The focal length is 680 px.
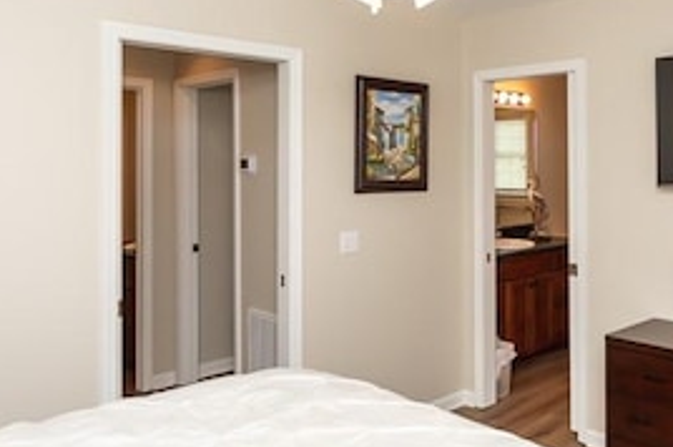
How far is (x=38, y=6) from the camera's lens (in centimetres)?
280

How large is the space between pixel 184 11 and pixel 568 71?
1.97 metres

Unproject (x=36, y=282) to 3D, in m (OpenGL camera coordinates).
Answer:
(-1.09, -0.20, -2.89)

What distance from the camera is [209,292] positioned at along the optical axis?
5.04m

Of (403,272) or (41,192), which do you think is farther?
(403,272)

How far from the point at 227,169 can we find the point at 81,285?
2.16 meters

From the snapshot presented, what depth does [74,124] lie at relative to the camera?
115 inches

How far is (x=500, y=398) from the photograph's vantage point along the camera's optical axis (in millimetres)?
4349

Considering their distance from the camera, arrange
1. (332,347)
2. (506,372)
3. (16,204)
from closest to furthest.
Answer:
(16,204) < (332,347) < (506,372)

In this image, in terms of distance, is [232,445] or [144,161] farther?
[144,161]

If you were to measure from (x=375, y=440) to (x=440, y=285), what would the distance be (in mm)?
2318

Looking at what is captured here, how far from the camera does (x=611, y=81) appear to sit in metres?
3.33

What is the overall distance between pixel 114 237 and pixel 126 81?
6.79ft

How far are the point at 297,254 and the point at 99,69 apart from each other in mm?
1251

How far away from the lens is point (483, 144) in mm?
4057

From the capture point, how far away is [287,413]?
2.13m

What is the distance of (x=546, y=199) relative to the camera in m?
5.86

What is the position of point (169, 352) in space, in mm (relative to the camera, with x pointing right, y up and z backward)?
(-1050, -841, -4993)

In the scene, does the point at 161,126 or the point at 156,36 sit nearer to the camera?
the point at 156,36

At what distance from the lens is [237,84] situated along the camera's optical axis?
436cm

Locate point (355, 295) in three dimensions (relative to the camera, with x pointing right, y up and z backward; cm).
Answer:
(14, -37, -377)

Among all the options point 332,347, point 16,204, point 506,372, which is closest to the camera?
point 16,204

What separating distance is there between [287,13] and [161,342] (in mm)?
2547
